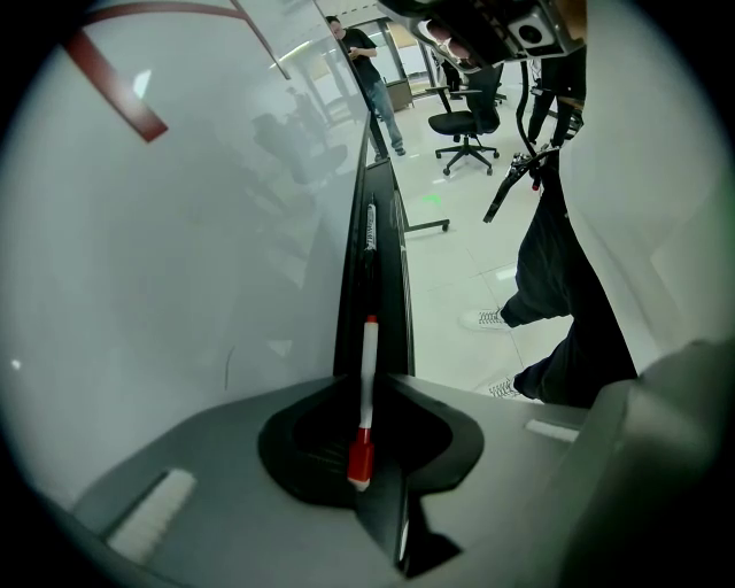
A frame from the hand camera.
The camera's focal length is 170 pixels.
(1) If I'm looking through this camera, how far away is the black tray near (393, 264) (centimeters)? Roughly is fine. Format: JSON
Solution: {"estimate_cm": 14}
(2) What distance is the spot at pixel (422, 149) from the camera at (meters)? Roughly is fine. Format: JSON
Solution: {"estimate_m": 1.81}
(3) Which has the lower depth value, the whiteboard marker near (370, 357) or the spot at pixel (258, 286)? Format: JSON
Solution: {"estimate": "spot at pixel (258, 286)"}
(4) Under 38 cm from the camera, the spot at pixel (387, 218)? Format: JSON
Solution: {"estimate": true}
